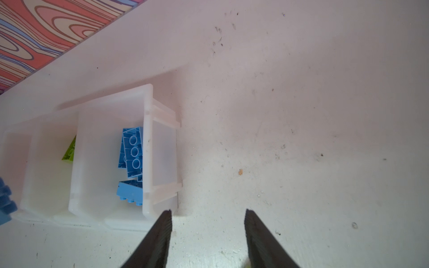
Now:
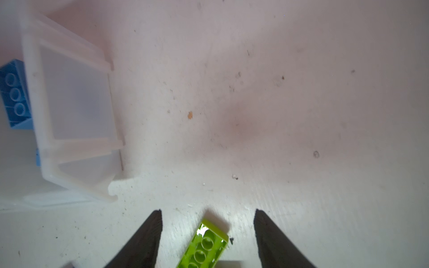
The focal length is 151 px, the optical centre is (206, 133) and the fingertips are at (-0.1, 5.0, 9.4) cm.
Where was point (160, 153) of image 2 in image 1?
[211, 199]
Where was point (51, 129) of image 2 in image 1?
[152, 178]
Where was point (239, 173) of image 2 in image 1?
[282, 229]
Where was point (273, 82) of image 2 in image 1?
[314, 157]
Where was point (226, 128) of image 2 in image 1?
[271, 188]
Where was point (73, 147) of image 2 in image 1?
[160, 191]
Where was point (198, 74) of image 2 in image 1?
[249, 141]
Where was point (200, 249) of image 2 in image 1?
out of view
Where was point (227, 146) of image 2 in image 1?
[272, 204]
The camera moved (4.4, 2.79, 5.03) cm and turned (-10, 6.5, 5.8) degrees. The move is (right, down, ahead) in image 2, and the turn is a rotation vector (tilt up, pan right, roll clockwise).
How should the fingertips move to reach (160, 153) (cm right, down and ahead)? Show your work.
In image 1: (211, 199)
Lens distortion: small
With the camera's turn undone = (211, 199) rotated by (10, -6.5, -5.8) degrees = (199, 170)
Parallax in x = 199 - 160 = 39 px
Pixels from centre = 199 - 206 = -7 px
Depth = (focal length * move right - pixels from centre * move ahead) / parallax = (151 * 4.4 - (-7) * 5.03) / 39 = (664.4 - (-35.21)) / 39 = 699.61 / 39 = 17.9 cm
Right of the camera = (x - centre x) * depth / focal length = (160 - 206) * 17.9 / 151 = -5.5 cm
Down from the camera = (y - centre y) * depth / focal length = (153 - 133) * 17.9 / 151 = 2.4 cm
Offset = (right, down, depth) - fingertips = (-5.5, 2.4, 17.9) - (-0.1, 5.0, 9.4) = (-5.4, -2.6, 8.5) cm
Would closing now pinch that exact spot? no
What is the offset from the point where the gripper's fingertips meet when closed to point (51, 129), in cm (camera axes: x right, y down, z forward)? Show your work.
In image 1: (152, 178)
Lens distortion: small
With the camera's turn undone = (152, 178) rotated by (10, -6.5, -5.8) degrees = (138, 158)
Parallax in x = 138 - 51 = 87 px
Pixels from centre = 138 - 206 = -68 px
Depth = (focal length * move right - pixels from centre * move ahead) / parallax = (151 * 4.4 - (-68) * 5.03) / 87 = (664.4 - (-342.04)) / 87 = 1006.44 / 87 = 11.6 cm
Right of the camera = (x - centre x) * depth / focal length = (51 - 206) * 11.6 / 151 = -11.9 cm
Down from the camera = (y - centre y) * depth / focal length = (129 - 133) * 11.6 / 151 = -0.3 cm
Offset = (right, down, depth) - fingertips = (-11.9, -0.3, 11.6) - (-0.1, 5.0, 9.4) = (-11.8, -5.3, 2.2) cm
Would closing now pinch that exact spot? no
